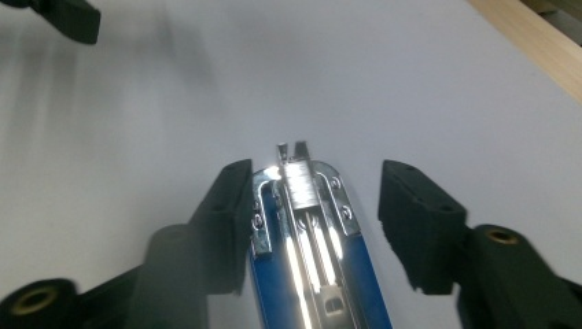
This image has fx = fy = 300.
Operator: Could you check which is nearer to the camera, the stapler near x=309, y=232 or the spot at x=482, y=248?
A: the spot at x=482, y=248
B: the stapler near x=309, y=232
Robot: A: the spot at x=482, y=248
Operator: which one is more distant the spot at x=564, y=44 or the spot at x=448, y=102
A: the spot at x=448, y=102
B: the spot at x=564, y=44
Robot: B: the spot at x=564, y=44
Operator: For this image, is the spot at x=87, y=181 less than 9 centimeters away from the camera?
A: No
B: Yes
Robot: A: No
Operator: How far is the spot at x=564, y=44 to the stapler near x=309, y=232?
A: 35.2 centimeters
B: 54.3 centimeters
Robot: A: 35.2 centimeters
Operator: Does the spot at x=331, y=241 or the spot at x=463, y=133 sit farther from the camera?
A: the spot at x=463, y=133
B: the spot at x=331, y=241
Robot: A: the spot at x=463, y=133
